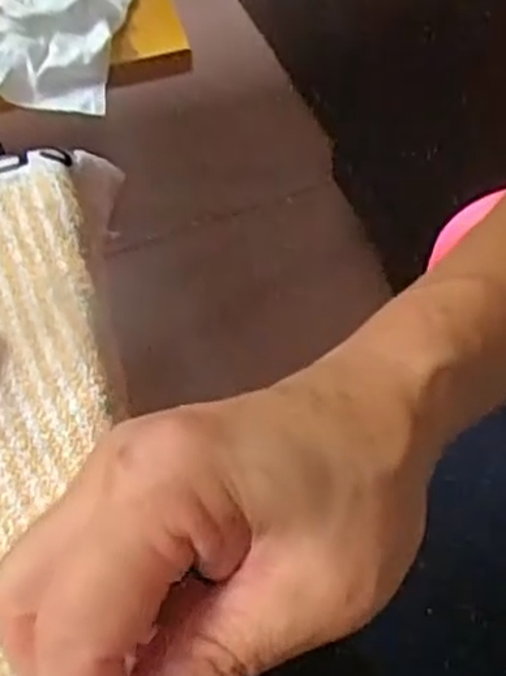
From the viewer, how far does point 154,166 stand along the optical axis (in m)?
0.456

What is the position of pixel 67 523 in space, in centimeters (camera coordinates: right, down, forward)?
(-4.2, 4.2, 18.6)

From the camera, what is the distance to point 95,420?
31.9cm

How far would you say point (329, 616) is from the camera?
17.3 centimetres

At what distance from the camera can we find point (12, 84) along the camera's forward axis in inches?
16.84

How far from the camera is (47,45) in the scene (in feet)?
1.453

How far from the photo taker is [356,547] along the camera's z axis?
0.576 feet

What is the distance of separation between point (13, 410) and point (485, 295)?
7.19 inches

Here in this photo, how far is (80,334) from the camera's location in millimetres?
342

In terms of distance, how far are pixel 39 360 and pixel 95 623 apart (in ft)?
0.611

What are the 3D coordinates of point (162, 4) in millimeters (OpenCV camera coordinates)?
(-50, -179, 478)

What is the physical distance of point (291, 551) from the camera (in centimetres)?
17.4

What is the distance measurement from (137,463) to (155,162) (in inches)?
12.22

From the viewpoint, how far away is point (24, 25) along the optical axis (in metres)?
0.447

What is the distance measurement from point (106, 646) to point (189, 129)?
1.127ft

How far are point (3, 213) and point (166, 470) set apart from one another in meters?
0.246

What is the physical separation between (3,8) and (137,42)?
0.071 m

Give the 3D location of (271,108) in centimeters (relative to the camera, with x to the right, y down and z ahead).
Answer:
(1.0, -12.4, 47.9)
